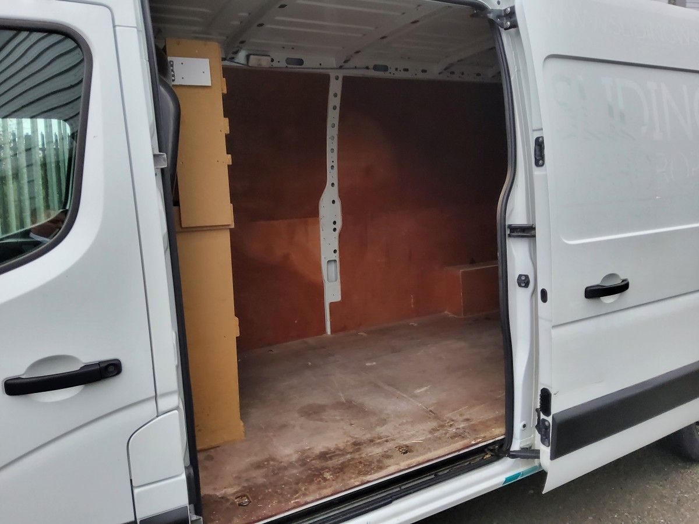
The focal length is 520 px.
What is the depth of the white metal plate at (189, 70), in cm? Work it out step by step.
Edges: (170, 71), (210, 72)
Physical span ≈ 15.0 cm
Span in the image = √((210 - 170)² + (72 - 71)²) = 40 px
Distance = focal length × physical span / span in the image = 520 × 15.0 / 40 = 195.0 cm
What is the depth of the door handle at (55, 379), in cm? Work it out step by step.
Edges: (4, 390), (121, 367)
Physical span ≈ 27.5 cm
Span in the image = √((121 - 4)² + (390 - 367)²) = 119 px
Distance = focal length × physical span / span in the image = 520 × 27.5 / 119 = 120.2 cm
